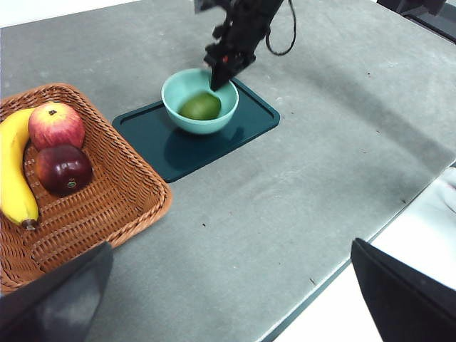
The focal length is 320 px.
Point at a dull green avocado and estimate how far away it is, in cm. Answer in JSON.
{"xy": [200, 107], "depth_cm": 52.6}
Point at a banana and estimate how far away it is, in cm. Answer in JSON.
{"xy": [14, 179], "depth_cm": 39.7}
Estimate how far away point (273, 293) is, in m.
0.396
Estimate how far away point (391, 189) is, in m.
0.529
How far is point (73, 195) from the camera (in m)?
0.435
